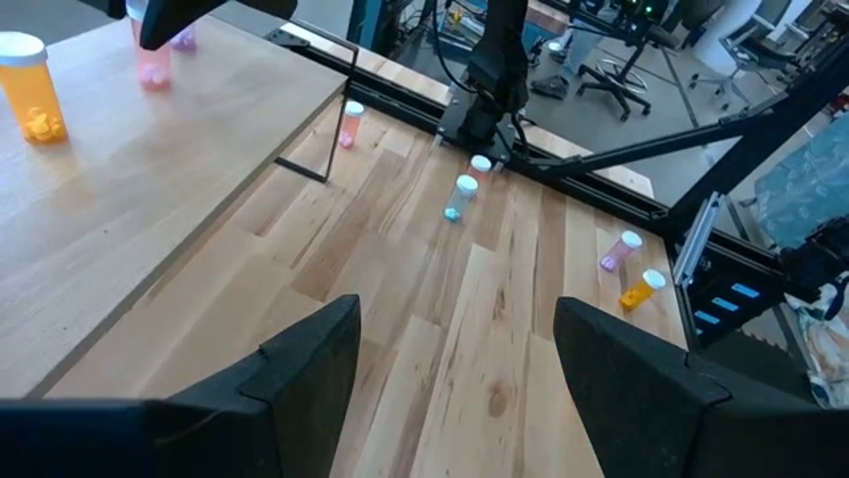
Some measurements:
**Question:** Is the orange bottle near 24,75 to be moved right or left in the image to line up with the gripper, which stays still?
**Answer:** Right

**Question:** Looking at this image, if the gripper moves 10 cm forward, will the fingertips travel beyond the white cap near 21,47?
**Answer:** No

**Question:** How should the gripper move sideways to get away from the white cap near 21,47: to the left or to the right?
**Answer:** Right

